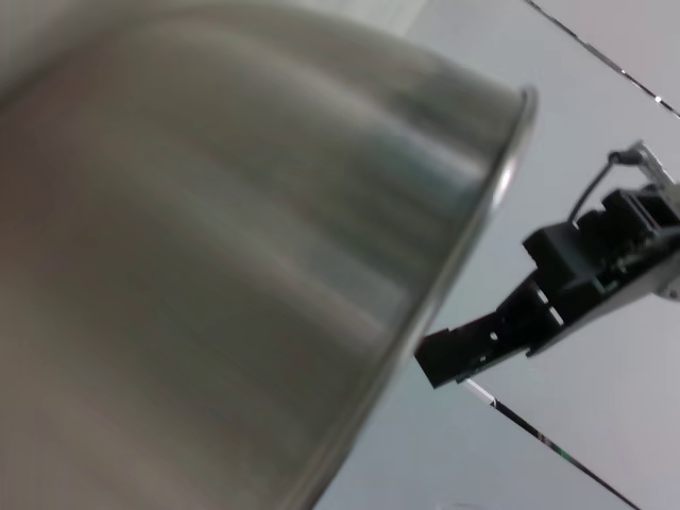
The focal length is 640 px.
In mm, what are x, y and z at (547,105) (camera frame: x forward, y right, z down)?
(720, 223, -168)

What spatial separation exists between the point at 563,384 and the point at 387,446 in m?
0.21

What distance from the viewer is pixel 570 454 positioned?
69.3cm

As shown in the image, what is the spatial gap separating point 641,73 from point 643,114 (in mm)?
42

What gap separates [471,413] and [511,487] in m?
0.08

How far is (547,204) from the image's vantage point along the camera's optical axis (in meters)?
0.76

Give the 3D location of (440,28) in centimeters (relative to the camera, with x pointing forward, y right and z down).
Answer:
(72.1, 10.4, -25.5)

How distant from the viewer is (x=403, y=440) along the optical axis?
697 millimetres

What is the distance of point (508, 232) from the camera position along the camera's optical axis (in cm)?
78.0

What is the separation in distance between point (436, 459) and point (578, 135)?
38.9 centimetres

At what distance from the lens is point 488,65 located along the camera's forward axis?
0.72 m

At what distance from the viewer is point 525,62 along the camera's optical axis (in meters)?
0.71

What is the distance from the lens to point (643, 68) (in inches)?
26.89

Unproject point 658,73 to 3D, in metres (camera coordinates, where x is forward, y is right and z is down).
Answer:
(0.681, 0.326, -0.192)

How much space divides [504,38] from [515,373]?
1.212ft

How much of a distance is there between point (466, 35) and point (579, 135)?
0.17 m

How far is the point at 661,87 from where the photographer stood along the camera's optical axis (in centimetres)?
68.5

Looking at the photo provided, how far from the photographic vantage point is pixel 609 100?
2.302 feet
